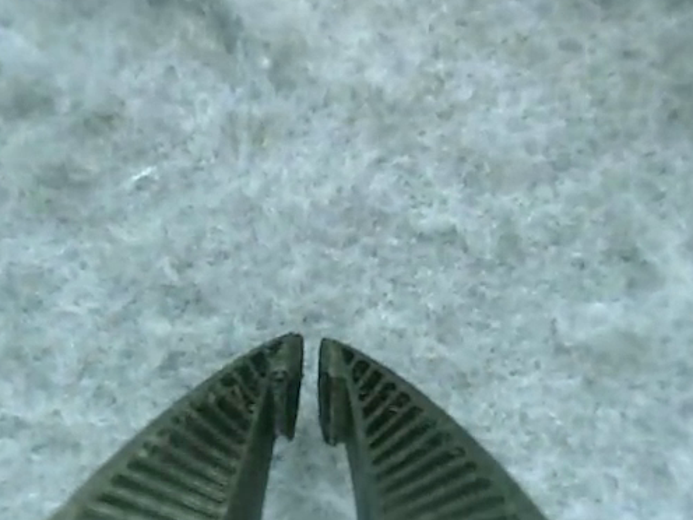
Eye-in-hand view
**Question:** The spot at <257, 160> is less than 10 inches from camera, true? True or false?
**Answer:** True

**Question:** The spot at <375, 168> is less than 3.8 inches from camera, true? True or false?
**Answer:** False

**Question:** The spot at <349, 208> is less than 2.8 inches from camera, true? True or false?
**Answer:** False

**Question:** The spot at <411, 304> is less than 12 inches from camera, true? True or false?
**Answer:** True

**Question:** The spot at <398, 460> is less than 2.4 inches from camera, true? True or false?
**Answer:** False

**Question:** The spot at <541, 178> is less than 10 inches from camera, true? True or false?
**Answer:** True

